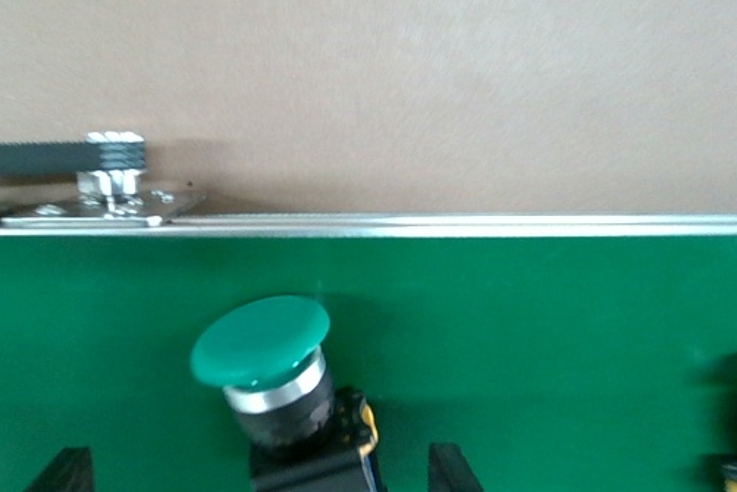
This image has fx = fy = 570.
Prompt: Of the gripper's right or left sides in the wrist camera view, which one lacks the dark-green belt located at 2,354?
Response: right

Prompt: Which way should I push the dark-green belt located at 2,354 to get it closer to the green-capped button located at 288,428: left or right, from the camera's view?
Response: right

